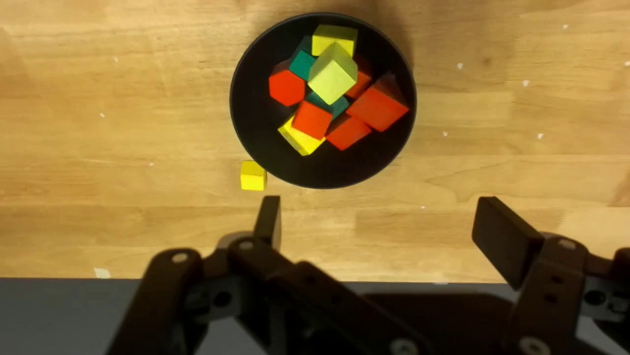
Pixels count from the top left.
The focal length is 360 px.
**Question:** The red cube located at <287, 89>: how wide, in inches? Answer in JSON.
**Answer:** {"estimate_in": 1.4}

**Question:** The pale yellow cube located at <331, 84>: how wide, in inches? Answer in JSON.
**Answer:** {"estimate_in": 1.7}

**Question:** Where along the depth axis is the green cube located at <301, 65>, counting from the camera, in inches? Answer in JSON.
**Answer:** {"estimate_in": 13.2}

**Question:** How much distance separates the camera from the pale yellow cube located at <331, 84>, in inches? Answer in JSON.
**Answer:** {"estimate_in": 12.2}

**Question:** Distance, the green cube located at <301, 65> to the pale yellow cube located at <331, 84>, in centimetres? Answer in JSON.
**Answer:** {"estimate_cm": 4.4}

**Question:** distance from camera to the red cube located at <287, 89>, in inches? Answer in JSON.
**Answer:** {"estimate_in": 14.0}

